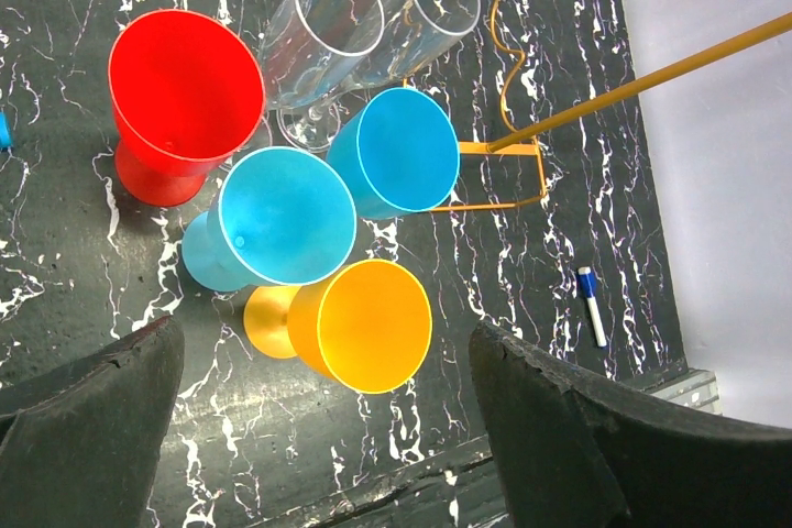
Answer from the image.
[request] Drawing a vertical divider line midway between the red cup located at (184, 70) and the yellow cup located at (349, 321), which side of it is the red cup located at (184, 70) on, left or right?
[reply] left
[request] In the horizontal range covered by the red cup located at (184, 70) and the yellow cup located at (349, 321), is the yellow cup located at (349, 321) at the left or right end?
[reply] right
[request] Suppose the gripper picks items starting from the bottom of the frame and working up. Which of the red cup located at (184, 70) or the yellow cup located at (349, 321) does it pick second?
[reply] the red cup
